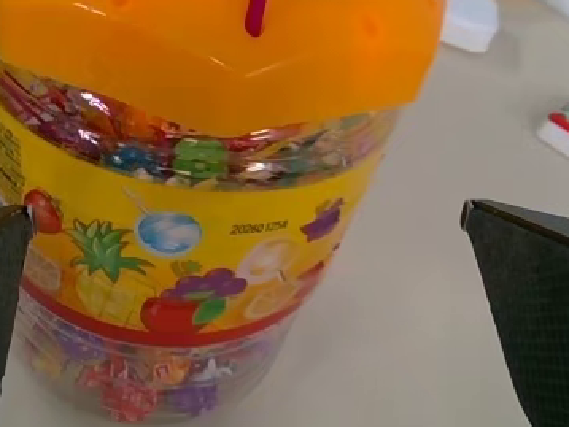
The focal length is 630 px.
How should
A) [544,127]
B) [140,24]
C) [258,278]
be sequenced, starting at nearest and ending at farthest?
[140,24] < [258,278] < [544,127]

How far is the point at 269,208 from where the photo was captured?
0.156m

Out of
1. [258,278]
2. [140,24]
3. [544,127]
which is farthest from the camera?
[544,127]

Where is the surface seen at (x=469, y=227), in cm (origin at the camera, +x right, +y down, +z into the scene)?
(3.1, 0.2, 11.0)

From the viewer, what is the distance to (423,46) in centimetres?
14.8

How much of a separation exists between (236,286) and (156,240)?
0.104ft

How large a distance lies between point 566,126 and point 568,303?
16.63 inches

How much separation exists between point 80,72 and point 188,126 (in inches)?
0.97

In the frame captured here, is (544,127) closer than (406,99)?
No

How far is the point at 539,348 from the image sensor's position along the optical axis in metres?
0.085

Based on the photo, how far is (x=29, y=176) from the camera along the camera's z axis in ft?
0.496

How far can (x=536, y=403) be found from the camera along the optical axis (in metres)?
0.086

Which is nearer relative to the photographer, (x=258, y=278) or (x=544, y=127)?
(x=258, y=278)

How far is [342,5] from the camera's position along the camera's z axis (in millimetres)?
128

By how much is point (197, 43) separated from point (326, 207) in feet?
0.221

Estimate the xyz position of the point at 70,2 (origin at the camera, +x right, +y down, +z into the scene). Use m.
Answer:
(-0.041, -0.041, 0.115)

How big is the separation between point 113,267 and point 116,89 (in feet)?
0.187

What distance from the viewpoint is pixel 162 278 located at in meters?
0.167

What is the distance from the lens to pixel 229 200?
14.8cm

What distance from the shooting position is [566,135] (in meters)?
0.458

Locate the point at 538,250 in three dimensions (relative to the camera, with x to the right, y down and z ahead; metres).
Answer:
(0.033, 0.005, 0.087)

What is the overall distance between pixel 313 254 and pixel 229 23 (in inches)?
3.43
